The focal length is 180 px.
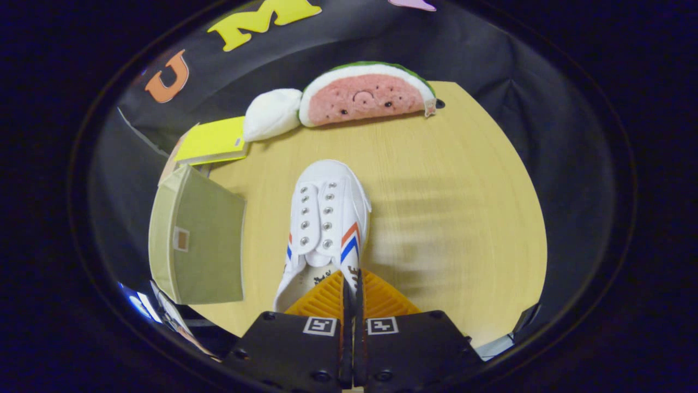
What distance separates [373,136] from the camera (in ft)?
1.12

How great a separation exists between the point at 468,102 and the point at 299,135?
0.49m

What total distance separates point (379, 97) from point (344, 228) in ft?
0.94

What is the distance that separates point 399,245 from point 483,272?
149mm

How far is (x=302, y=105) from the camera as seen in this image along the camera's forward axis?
0.32 m

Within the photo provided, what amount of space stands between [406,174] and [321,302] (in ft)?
0.86

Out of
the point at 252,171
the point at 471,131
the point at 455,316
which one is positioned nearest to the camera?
the point at 455,316

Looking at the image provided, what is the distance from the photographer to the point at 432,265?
21.6 centimetres

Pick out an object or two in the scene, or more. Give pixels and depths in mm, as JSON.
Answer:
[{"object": "watermelon plush", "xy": [365, 98], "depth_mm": 280}, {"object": "wooden table", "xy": [447, 207], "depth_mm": 253}, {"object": "white plush", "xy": [272, 113], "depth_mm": 319}]

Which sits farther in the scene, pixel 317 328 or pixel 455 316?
pixel 455 316

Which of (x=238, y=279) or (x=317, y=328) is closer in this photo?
(x=317, y=328)

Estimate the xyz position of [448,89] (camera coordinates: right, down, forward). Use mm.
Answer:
(306, -415, 389)

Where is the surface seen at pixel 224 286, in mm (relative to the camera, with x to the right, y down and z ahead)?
(-248, 188, 225)

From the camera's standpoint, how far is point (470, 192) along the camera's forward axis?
25.5 centimetres

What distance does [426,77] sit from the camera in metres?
0.43

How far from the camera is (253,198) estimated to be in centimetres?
34.5

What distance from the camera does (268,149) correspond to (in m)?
0.40

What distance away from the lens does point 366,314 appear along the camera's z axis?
0.08 m
